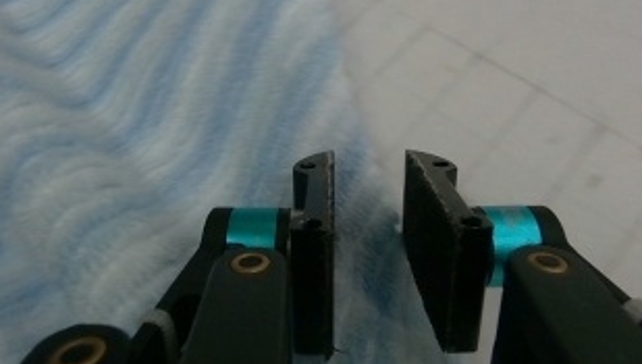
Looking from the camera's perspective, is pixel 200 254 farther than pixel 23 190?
No

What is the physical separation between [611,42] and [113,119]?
14.5 cm

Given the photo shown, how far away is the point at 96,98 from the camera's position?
128mm

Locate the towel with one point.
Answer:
(92, 113)

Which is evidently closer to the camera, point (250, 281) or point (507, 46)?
point (250, 281)

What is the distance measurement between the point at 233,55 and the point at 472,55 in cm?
7.3

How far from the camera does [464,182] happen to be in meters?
0.117

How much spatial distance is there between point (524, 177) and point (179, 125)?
9.6cm

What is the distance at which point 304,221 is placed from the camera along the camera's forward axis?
76 mm

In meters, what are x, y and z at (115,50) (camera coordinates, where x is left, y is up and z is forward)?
(0.067, 0.042, 0.145)

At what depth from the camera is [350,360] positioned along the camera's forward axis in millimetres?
101

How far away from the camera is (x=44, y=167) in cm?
11.0

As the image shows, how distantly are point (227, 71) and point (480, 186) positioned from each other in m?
0.081

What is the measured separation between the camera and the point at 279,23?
14.5cm

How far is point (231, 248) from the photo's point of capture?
0.079m

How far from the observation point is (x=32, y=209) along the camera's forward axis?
10.2cm

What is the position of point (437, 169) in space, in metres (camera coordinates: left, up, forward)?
(-0.022, 0.002, 0.087)

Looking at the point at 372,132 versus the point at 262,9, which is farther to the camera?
the point at 262,9
